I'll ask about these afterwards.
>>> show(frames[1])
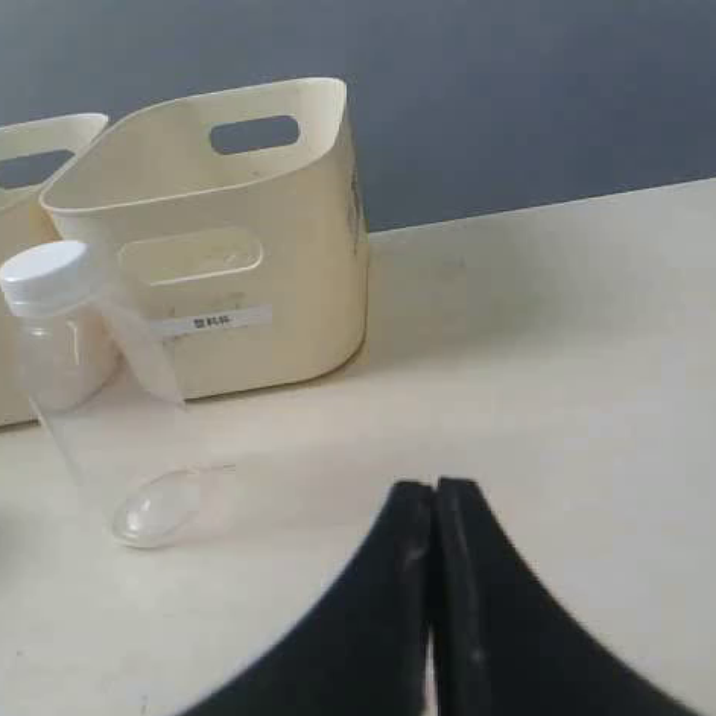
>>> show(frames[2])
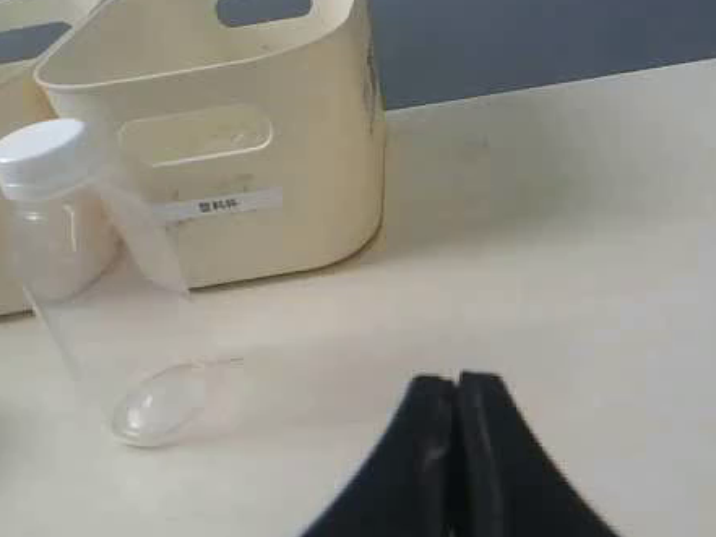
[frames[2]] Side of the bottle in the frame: left.
